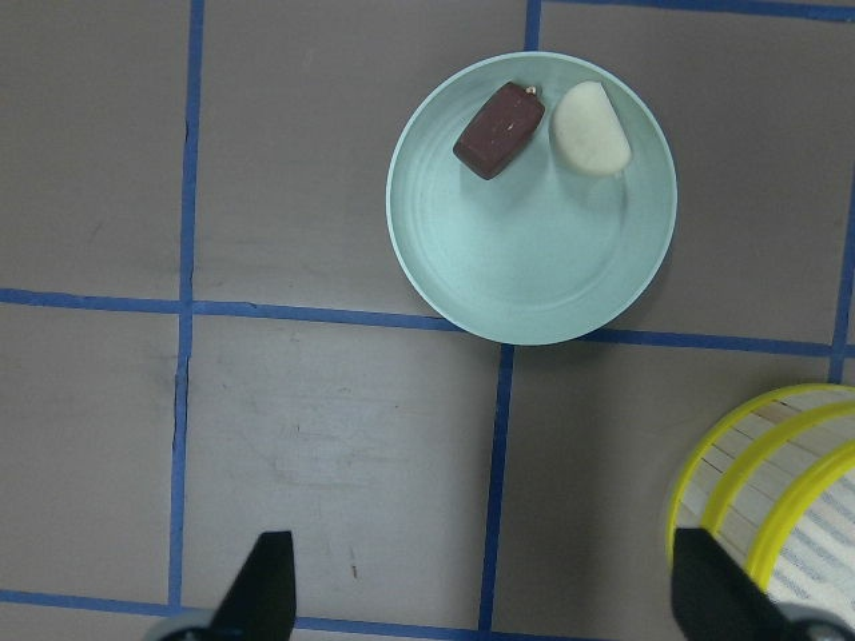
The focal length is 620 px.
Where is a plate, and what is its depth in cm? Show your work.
Position in the image: (532, 254)
Opposite edges: (531, 52), (531, 343)
Size in pixels = 343 - 52 = 291 px
True size ≈ 20.0 cm
Depth = focal length * true size / size in pixels = 620 * 20.0 / 291 = 42.6 cm
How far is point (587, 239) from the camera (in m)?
0.45
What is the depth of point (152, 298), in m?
0.46
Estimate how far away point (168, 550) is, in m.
0.48
